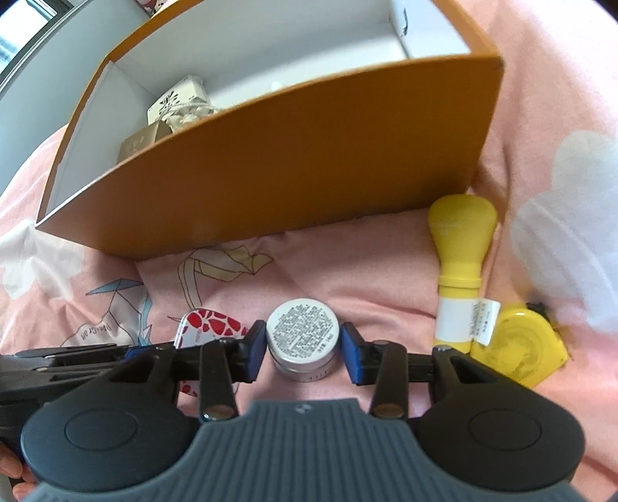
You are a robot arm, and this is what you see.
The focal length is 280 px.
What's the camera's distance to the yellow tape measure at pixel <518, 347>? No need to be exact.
11 cm.
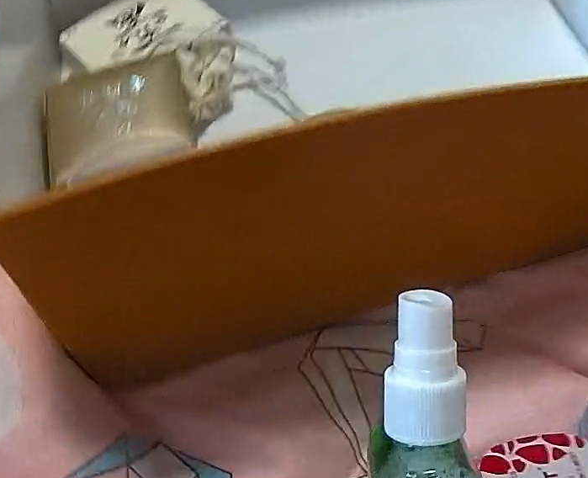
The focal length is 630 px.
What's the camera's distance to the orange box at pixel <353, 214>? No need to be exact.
18 cm.
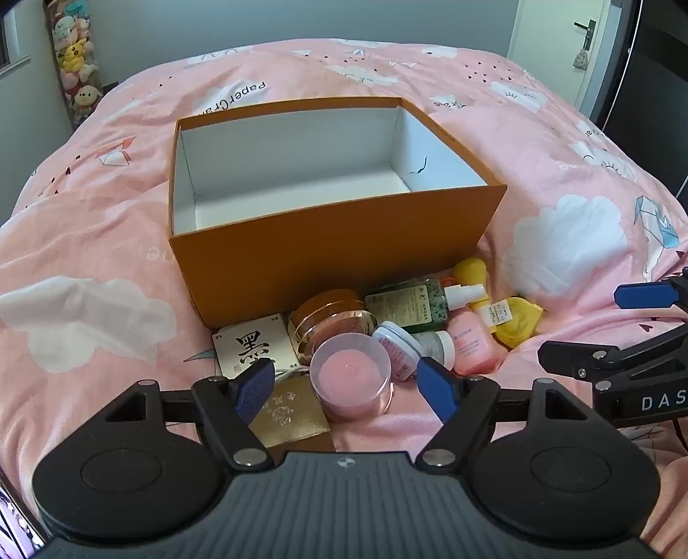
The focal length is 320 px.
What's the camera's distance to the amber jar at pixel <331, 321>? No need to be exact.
25 cm.
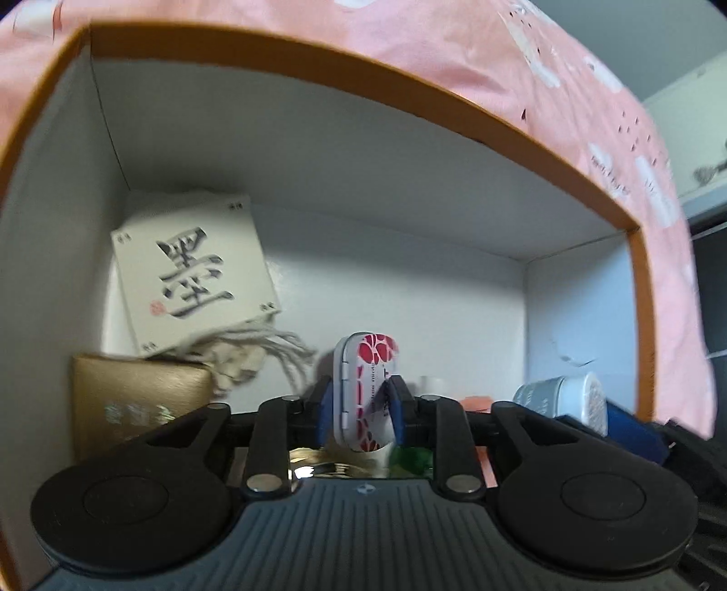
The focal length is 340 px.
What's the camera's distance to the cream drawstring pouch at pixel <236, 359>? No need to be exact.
14 cm.
